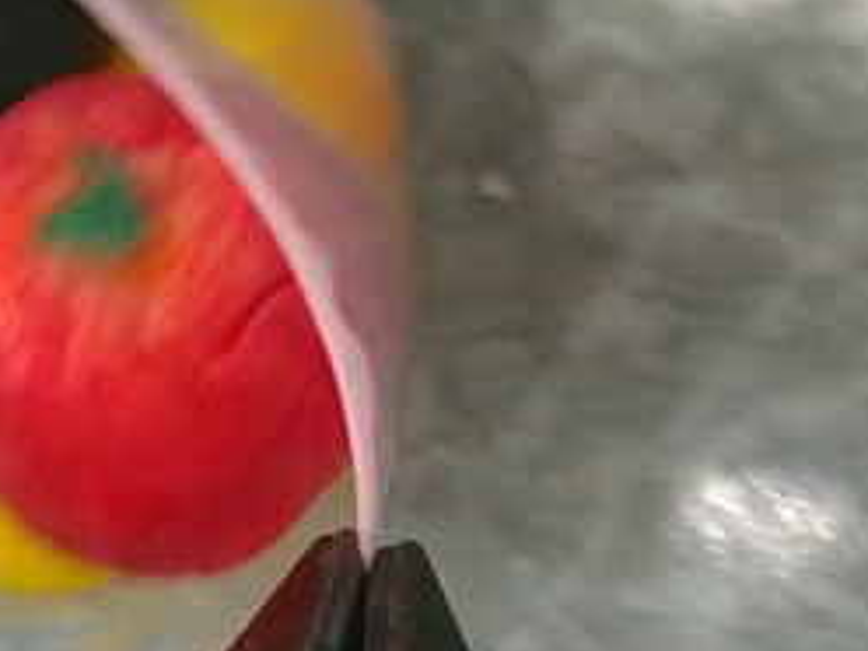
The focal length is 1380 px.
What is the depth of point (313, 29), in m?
0.233
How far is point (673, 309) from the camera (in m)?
0.282
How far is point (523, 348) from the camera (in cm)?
29.9
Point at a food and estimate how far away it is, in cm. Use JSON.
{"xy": [127, 355], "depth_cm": 18.9}
